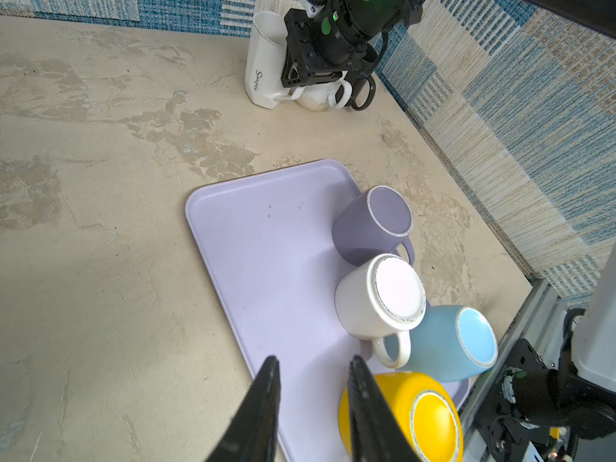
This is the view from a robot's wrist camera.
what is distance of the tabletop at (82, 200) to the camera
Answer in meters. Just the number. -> 0.286
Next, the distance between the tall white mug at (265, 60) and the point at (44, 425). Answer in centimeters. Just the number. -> 43.2
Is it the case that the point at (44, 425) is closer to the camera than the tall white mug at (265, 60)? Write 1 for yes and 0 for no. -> 1
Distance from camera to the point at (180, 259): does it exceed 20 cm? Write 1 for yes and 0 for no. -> 1
